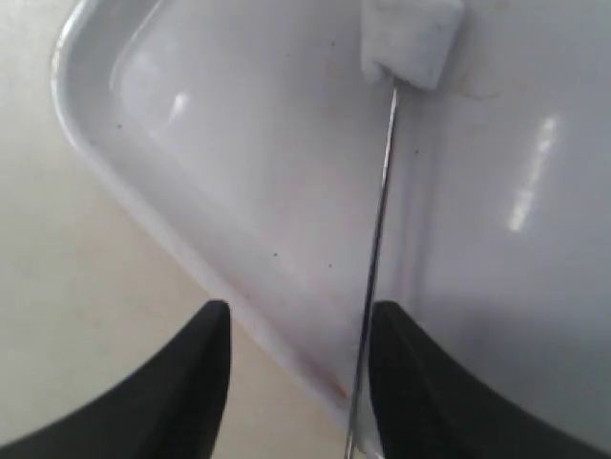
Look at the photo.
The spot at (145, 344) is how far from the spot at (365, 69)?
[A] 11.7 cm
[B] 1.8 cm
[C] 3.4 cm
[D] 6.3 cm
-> [A] 11.7 cm
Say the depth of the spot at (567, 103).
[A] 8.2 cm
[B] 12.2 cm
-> [B] 12.2 cm
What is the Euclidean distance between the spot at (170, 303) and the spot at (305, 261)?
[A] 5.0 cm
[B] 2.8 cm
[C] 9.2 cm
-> [A] 5.0 cm
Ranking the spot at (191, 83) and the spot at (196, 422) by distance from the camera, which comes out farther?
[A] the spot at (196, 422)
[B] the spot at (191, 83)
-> [B] the spot at (191, 83)
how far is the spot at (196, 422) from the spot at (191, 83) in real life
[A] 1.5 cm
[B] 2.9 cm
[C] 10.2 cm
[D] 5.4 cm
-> [C] 10.2 cm
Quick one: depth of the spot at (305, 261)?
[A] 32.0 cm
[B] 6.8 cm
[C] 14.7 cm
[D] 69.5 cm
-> [C] 14.7 cm
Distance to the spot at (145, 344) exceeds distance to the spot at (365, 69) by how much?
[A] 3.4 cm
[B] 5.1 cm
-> [A] 3.4 cm
